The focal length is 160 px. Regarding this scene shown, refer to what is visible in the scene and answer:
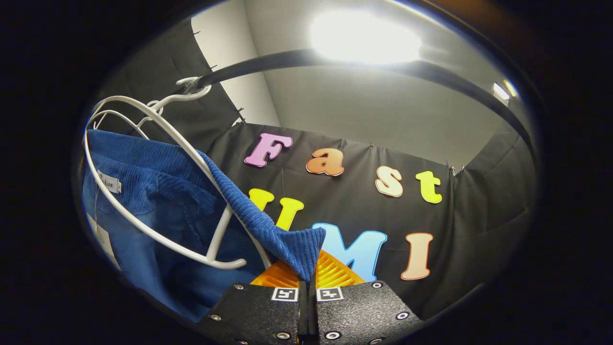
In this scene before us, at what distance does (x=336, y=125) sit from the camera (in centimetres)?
238.7

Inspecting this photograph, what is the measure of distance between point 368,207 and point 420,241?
1.203 ft

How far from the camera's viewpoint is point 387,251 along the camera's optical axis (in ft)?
1.85

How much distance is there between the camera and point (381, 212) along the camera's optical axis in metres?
0.72

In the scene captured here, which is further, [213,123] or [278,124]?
[278,124]

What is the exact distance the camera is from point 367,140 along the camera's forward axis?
243.0 centimetres

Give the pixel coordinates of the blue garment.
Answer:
[158, 201]

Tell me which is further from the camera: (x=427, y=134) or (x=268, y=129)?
(x=427, y=134)

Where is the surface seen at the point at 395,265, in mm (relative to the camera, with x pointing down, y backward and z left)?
(466, -506, -406)

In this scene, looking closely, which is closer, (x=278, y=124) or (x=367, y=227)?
(x=367, y=227)

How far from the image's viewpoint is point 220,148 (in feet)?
3.37

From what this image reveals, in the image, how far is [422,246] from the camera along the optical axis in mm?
533

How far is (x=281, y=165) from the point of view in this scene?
980 mm

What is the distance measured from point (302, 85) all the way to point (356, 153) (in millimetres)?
1566

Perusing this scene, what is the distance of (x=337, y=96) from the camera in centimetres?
181.5

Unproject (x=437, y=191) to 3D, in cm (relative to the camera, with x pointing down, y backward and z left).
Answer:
(11.6, -72.8, -84.6)

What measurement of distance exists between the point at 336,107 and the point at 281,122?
1.17 m

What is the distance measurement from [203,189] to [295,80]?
2218mm
